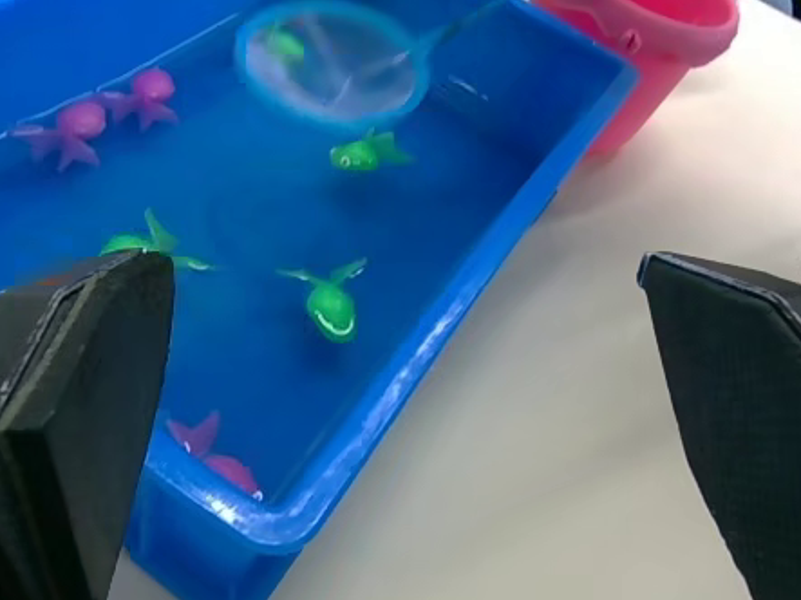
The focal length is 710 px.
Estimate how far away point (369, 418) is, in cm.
17.6
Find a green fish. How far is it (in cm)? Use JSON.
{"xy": [375, 150], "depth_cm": 32.7}
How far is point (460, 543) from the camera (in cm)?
24.4
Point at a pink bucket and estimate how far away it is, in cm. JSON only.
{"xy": [644, 26], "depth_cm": 32.0}
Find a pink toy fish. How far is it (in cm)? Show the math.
Position in the image: (82, 123)
Endpoints: (34, 156), (105, 126)
Size in the image = sqrt((105 - 34)**2 + (156 - 126)**2) = 77 px
Actual size ~ 3.0 cm
Depth = focal length * actual size / size in the image = 710 * 3.0 / 77 = 27.7 cm
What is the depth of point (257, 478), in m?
0.220
